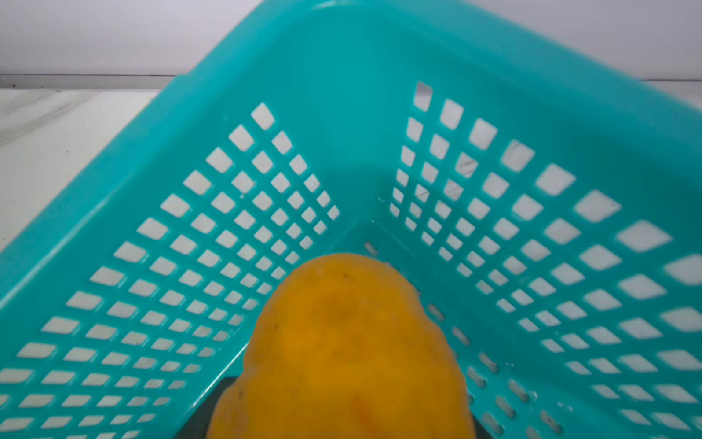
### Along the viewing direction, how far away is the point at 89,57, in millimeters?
~265 millimeters

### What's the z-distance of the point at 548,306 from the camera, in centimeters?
~11.5 centimeters

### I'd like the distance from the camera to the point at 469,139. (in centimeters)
~9.5 centimeters

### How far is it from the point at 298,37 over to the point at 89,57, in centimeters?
~30.7 centimeters

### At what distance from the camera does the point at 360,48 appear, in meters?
~0.091 meters

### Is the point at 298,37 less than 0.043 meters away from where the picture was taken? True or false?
false

